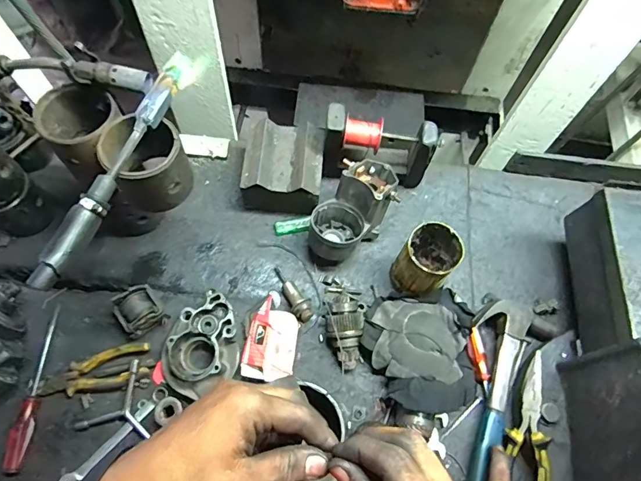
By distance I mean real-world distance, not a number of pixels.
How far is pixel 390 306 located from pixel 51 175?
594mm

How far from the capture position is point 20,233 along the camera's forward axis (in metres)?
0.63

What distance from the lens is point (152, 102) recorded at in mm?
458

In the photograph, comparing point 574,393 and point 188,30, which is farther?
point 188,30

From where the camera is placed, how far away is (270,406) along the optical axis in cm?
26.9

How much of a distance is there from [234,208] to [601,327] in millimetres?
552

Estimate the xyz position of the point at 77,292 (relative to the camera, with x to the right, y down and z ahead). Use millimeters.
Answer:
(-378, 82, 639)

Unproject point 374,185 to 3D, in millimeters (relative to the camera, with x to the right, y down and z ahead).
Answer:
(80, -81, 632)

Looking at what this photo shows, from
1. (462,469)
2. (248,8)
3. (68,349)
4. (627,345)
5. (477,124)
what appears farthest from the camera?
(477,124)

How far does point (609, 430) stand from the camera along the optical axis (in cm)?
46.8

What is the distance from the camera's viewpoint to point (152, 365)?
0.58m

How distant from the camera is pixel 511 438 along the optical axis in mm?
534

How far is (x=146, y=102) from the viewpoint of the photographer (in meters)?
0.46

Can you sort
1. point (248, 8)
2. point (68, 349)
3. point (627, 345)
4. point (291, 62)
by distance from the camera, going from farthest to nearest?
point (291, 62)
point (248, 8)
point (68, 349)
point (627, 345)

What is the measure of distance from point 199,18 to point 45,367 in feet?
1.91

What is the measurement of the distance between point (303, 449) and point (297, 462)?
0.40 inches

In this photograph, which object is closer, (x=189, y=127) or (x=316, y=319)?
(x=316, y=319)

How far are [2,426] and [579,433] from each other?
29.62 inches

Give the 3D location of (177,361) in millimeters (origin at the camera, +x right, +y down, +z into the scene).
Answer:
(-194, 165, 555)

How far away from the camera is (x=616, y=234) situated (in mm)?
538

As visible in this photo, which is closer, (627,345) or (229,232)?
(627,345)

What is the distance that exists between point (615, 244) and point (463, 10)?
1814mm

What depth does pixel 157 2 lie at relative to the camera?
66.7 cm
